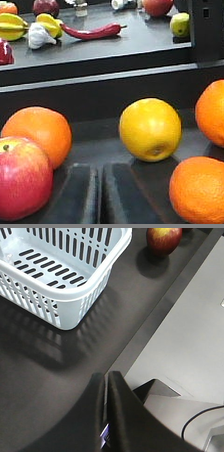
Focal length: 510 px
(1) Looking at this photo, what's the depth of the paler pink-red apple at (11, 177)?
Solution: 58 centimeters
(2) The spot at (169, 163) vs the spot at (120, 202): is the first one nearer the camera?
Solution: no
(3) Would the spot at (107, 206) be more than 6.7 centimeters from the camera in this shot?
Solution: yes
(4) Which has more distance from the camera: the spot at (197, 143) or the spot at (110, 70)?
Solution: the spot at (110, 70)
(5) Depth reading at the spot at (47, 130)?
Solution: 68 centimeters
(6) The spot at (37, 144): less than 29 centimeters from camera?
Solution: no
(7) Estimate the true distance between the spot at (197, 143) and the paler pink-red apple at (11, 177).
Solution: 29 centimeters
